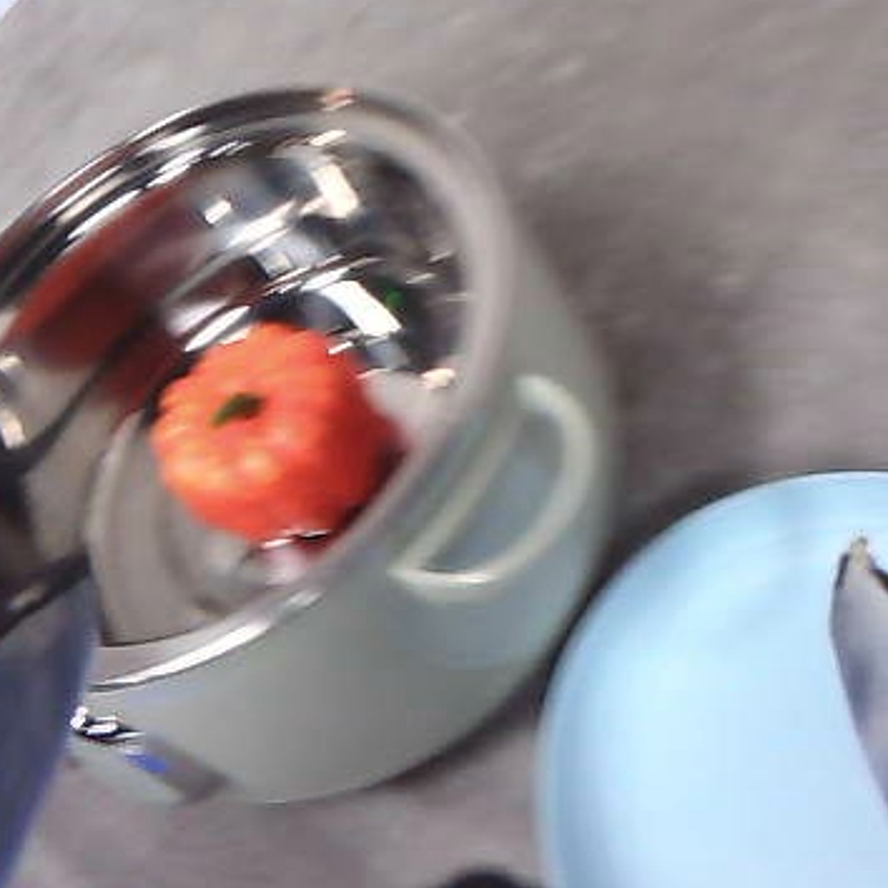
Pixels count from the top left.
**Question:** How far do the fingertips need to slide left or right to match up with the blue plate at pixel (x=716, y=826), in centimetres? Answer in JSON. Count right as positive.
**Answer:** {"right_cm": 7.9}

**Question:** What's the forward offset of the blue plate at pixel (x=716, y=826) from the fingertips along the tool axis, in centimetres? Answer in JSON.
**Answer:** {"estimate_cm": 16.5}

